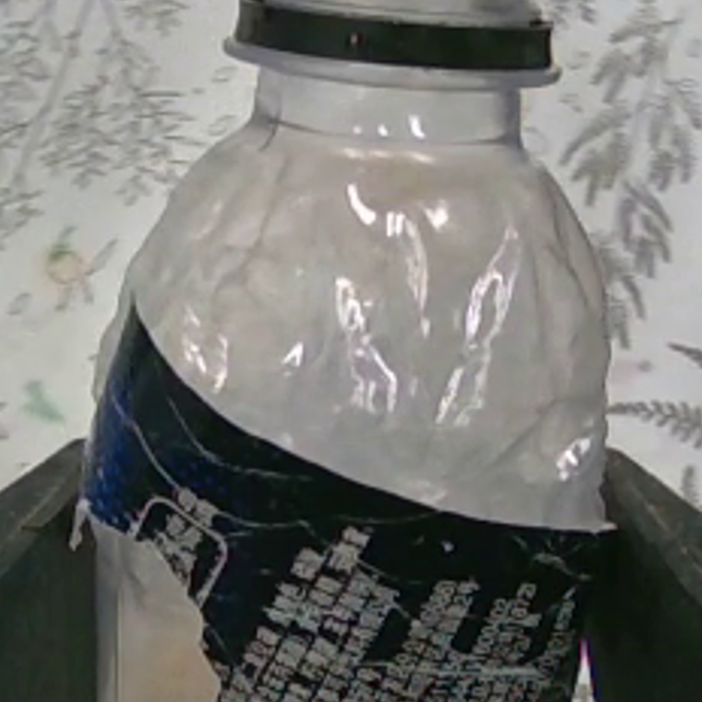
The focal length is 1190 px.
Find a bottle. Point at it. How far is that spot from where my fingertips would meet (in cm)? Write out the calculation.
Where the fingertips would meet: at (349, 472), depth: about 14.9 cm
Bottle: at (340, 491), depth: about 9.9 cm
Ahead = object depth - fingertip depth = 9.9 - 14.9 = -5.0 cm
Right of the fingertips: about 0.0 cm
Down from the fingertips: about -0.4 cm
Total distance = sqrt(ahead^2 + right^2 + down^2) = sqrt((-5.0)^2 + 0.0^2 + (-0.4)^2) = 5.0 cm
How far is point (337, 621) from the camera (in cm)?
10.2
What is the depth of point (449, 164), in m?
0.10
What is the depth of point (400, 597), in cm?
10.1
